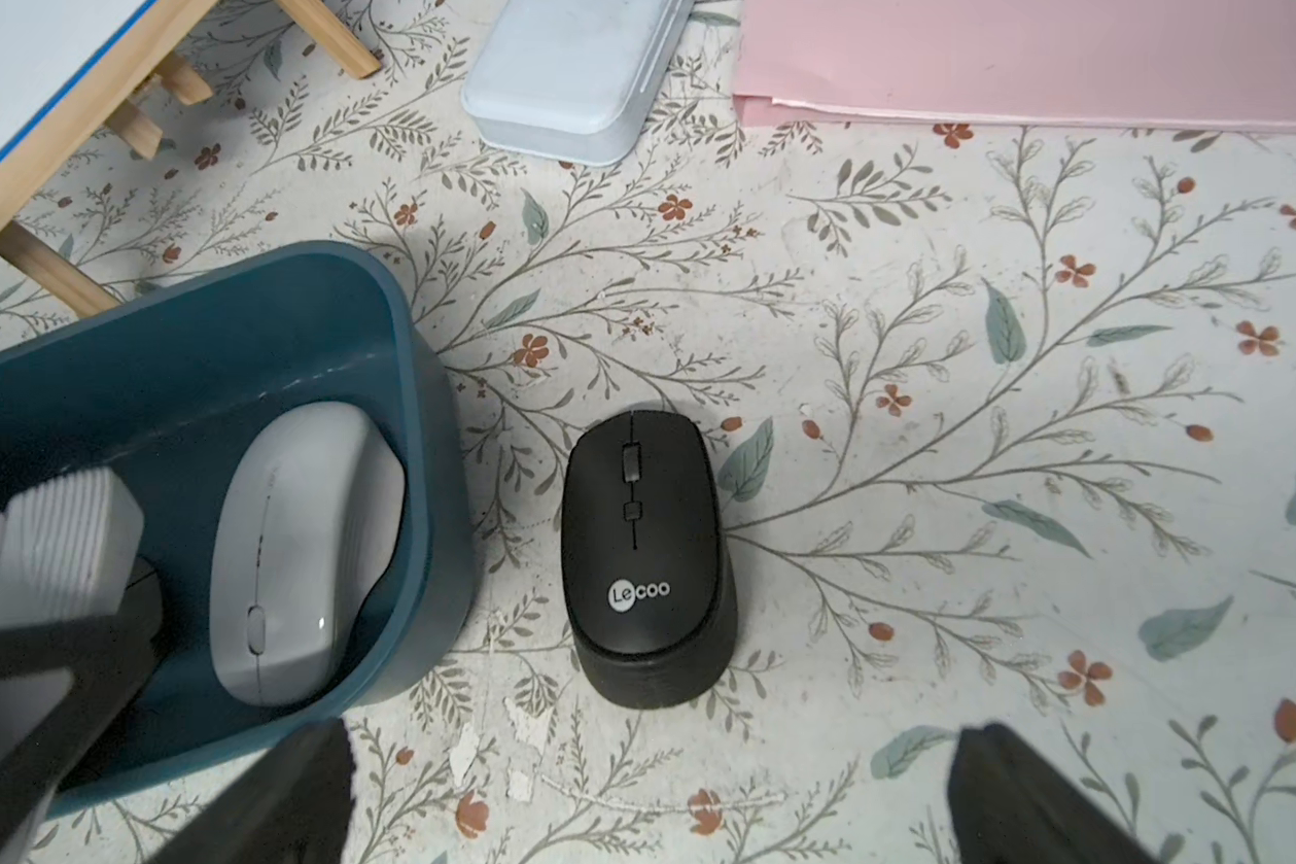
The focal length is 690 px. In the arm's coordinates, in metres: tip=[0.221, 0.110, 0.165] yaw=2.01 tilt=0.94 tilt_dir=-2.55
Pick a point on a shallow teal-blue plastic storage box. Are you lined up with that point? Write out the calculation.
Shallow teal-blue plastic storage box: at (148, 387)
Where the gripper would land, going straight down: (755, 743)
Error right in the image ≈ -0.255 m
Error up in the image ≈ 0.128 m
Image right, in the arm's axes = (cos(yaw), sin(yaw)) = (cos(2.01), sin(2.01)) = (-0.425, 0.905)
Image up, in the arm's axes = (-sin(yaw), cos(yaw)) = (-0.905, -0.425)
Move = error right × image right + error up × image up = -0.255 × (-0.425, 0.905) + 0.128 × (-0.905, -0.425) = (-0.007, -0.285) m
Target = tip + move = (0.221, 0.110) + (-0.007, -0.285) = (0.214, -0.175) m
Length of the move = √((-0.007)² + (-0.285)²) = 0.285 m
Lined up (within 0.02 m)? 0.285 ≥ 0.02, so no
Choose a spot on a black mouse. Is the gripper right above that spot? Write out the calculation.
Black mouse: at (650, 580)
Where the gripper would land, going straight down: (755, 743)
Error right in the image ≈ -0.030 m
Error up in the image ≈ 0.045 m
Image right, in the arm's axes = (cos(yaw), sin(yaw)) = (cos(2.01), sin(2.01)) = (-0.425, 0.905)
Image up, in the arm's axes = (-sin(yaw), cos(yaw)) = (-0.905, -0.425)
Move = error right × image right + error up × image up = -0.030 × (-0.425, 0.905) + 0.045 × (-0.905, -0.425) = (-0.028, -0.046) m
Target = tip + move = (0.221, 0.110) + (-0.028, -0.046) = (0.193, 0.064) m
Length of the move = √((-0.028)² + (-0.046)²) = 0.054 m
Lined up (within 0.02 m)? 0.054 ≥ 0.02, so no
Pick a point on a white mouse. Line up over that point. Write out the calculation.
White mouse: at (307, 533)
Where the gripper would land, going straight down: (755, 743)
Error right in the image ≈ -0.160 m
Error up in the image ≈ 0.063 m
Image right, in the arm's axes = (cos(yaw), sin(yaw)) = (cos(2.01), sin(2.01)) = (-0.425, 0.905)
Image up, in the arm's axes = (-sin(yaw), cos(yaw)) = (-0.905, -0.425)
Move = error right × image right + error up × image up = -0.160 × (-0.425, 0.905) + 0.063 × (-0.905, -0.425) = (0.011, -0.172) m
Target = tip + move = (0.221, 0.110) + (0.011, -0.172) = (0.232, -0.062) m
Length of the move = √(0.011² + (-0.172)²) = 0.172 m
Lined up to begin with (within 0.02 m)? 0.172 ≥ 0.02, so no
